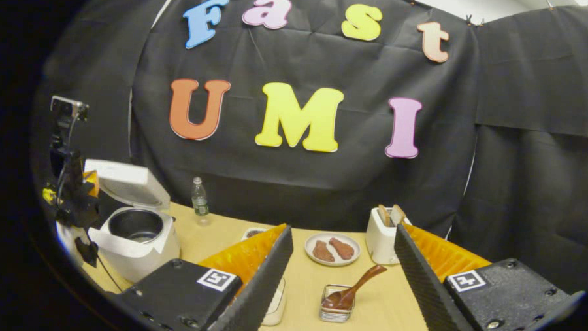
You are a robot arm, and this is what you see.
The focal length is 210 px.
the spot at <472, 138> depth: 843 mm
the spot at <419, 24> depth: 768 mm
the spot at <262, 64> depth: 832 mm
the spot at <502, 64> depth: 576 mm
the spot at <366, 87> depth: 861 mm
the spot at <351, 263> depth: 625 mm
